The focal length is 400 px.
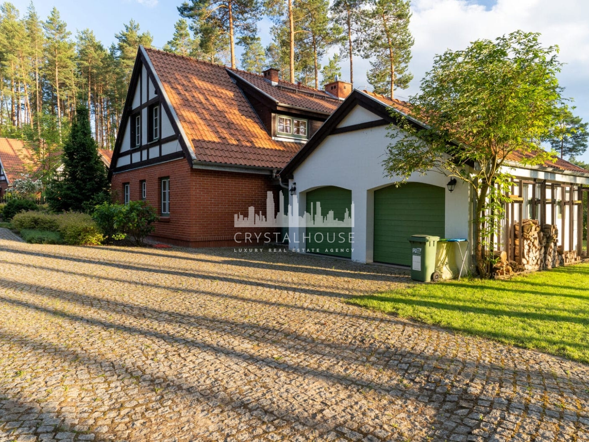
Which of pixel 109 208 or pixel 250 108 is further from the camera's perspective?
pixel 250 108

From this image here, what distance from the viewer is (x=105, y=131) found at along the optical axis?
46.1 meters

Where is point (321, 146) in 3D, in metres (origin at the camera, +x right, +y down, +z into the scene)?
(0.81, -2.24, 12.20)

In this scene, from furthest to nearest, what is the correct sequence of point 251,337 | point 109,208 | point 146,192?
point 146,192 → point 109,208 → point 251,337

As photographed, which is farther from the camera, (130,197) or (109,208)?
(130,197)

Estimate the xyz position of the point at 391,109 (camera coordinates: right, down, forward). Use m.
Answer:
(2.24, -2.58, 9.27)

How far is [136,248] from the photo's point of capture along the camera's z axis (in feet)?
44.2

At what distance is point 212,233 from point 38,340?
942cm

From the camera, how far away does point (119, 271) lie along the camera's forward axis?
359 inches

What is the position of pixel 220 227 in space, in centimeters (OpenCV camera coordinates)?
(-259, 24, 1413)

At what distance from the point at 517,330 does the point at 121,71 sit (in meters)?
42.0

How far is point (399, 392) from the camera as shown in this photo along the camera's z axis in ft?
11.5

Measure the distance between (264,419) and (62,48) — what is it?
47383 millimetres

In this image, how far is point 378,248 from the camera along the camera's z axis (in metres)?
11.0

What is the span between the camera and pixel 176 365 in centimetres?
397

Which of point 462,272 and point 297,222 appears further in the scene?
point 297,222

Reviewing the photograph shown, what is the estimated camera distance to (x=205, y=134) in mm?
13983

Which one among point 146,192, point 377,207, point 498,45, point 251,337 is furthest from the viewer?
point 146,192

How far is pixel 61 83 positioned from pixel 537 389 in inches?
2000

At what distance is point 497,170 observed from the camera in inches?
341

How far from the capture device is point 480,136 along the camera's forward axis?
776cm

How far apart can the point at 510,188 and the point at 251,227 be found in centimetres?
869

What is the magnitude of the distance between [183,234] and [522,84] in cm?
1076
